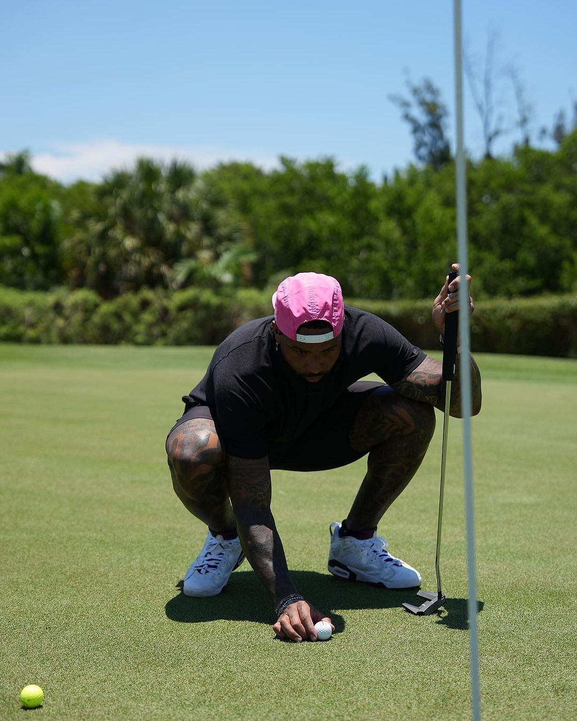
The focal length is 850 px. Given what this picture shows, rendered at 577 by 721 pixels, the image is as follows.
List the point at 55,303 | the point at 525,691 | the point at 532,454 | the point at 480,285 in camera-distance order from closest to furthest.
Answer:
the point at 525,691
the point at 532,454
the point at 55,303
the point at 480,285

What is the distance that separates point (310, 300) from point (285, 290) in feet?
0.50

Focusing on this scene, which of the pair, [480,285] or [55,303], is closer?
[55,303]

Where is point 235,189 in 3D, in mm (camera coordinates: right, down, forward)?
(-3288, -10665, 53344)

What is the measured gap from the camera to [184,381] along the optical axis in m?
14.5

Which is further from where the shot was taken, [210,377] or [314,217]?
[314,217]

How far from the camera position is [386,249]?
38.8 metres

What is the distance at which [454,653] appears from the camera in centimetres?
295

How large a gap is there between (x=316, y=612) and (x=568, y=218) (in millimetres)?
40129

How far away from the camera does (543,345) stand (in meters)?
25.6

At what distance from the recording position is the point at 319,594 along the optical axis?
12.1 feet

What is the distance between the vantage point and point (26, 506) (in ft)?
17.3

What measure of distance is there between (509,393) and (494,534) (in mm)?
8729

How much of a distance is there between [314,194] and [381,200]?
21.7 feet

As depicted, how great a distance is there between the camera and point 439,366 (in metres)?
3.76

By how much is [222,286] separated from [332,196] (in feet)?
48.9

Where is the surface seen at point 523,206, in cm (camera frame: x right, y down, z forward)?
(1121, -734, 4066)

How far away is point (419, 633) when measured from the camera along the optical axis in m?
3.14

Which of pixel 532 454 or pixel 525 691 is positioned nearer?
pixel 525 691

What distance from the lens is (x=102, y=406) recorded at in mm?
10602

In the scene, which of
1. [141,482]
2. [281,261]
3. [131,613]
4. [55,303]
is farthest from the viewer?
[281,261]

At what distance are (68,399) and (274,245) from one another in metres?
35.2

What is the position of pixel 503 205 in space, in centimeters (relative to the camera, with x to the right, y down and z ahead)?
(1019, -733, 4047)
